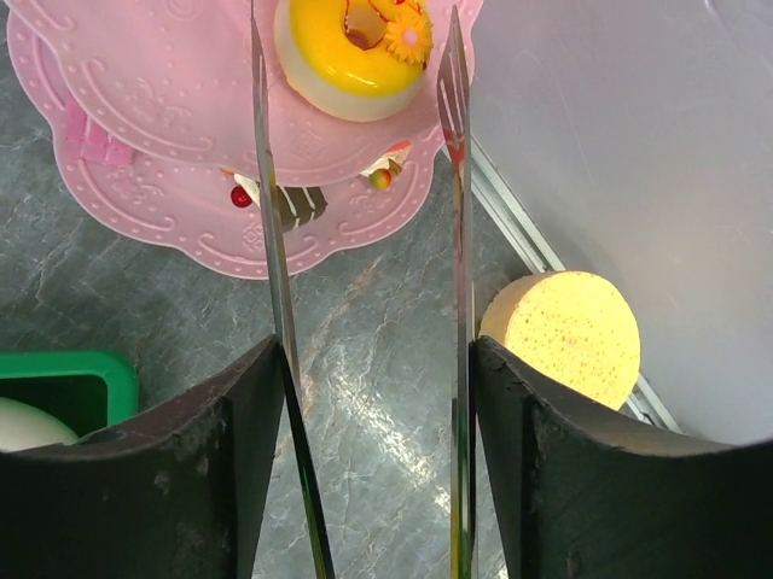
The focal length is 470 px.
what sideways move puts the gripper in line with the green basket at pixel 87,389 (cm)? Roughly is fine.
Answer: left by 16 cm
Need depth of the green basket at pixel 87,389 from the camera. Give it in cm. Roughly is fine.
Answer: 26 cm
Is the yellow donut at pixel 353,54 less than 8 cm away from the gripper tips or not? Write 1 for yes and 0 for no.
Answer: 0
